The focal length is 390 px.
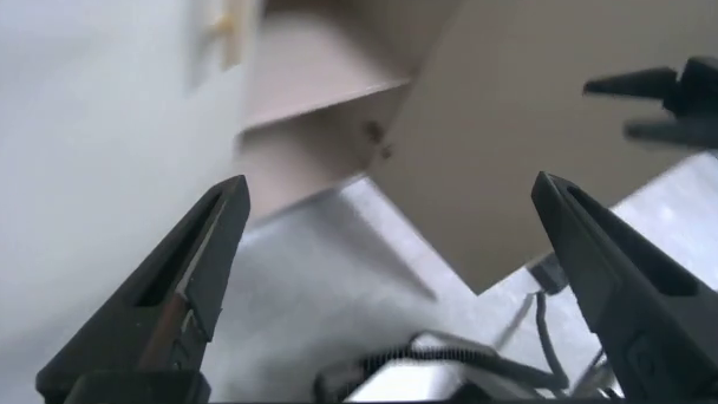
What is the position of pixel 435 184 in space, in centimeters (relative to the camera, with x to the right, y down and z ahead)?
(16.6, -3.7, 83.5)

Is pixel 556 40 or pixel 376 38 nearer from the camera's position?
pixel 556 40

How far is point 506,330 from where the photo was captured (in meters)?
1.013

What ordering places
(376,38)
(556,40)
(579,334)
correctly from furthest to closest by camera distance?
(579,334)
(376,38)
(556,40)

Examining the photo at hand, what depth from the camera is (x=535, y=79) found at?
23.41 inches

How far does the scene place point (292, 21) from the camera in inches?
28.08

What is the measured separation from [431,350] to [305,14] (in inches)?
25.99

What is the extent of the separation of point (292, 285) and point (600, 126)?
0.666 metres

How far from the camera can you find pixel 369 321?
0.883 meters

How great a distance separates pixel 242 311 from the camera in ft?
2.625

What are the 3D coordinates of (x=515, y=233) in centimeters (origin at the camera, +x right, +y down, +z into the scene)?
(31.2, 6.3, 75.8)

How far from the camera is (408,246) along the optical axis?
3.426 feet

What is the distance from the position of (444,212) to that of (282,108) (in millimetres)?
454

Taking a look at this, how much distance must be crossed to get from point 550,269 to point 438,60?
704mm

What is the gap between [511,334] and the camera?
1.008 meters

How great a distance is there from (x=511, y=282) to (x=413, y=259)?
12.70 inches

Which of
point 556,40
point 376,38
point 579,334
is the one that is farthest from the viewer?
point 579,334

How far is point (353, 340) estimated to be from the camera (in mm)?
846

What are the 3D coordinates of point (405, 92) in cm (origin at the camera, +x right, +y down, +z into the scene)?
(9.7, -22.5, 79.2)

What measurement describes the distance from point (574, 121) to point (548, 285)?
2.158 feet

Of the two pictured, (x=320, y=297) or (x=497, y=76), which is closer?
(x=497, y=76)

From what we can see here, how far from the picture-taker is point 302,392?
75.0 cm

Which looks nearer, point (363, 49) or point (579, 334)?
point (363, 49)
